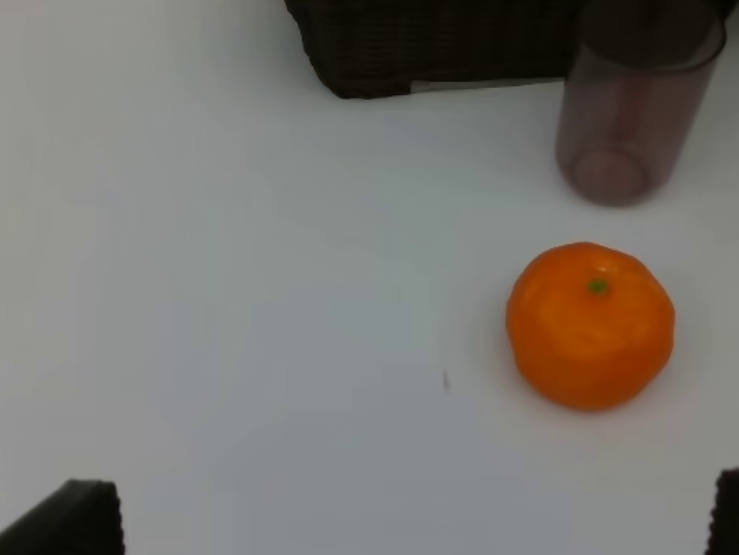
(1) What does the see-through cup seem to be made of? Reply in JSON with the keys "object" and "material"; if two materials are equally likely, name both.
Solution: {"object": "cup", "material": "plastic or glass"}
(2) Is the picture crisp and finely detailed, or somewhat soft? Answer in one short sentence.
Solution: The picture is somewhat soft, with little fine detail.
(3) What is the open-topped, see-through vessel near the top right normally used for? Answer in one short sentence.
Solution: It is normally used for holding a drink.
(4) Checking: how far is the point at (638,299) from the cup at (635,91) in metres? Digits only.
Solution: 0.103
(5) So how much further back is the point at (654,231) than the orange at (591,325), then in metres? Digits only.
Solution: 0.095
